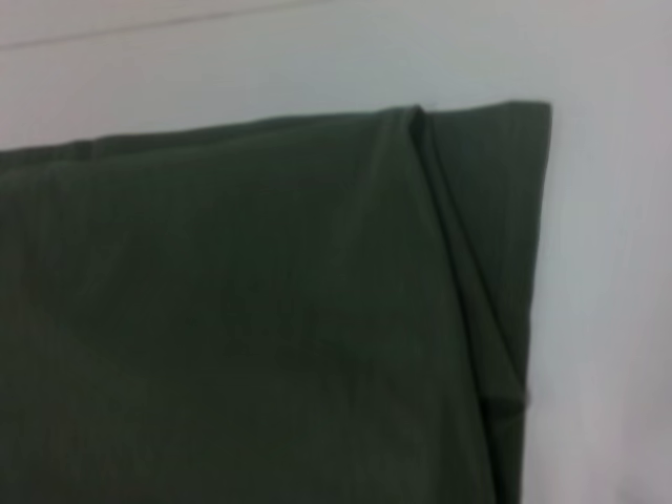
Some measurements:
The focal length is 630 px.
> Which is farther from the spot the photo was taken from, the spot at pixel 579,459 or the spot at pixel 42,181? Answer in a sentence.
I'd go with the spot at pixel 42,181.
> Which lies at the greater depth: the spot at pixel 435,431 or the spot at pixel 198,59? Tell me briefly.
Farther: the spot at pixel 198,59
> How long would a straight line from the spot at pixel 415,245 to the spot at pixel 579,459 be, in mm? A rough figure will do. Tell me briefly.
Looks like 114 millimeters.
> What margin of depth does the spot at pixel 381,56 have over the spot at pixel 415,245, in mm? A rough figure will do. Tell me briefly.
Something like 51 millimeters.
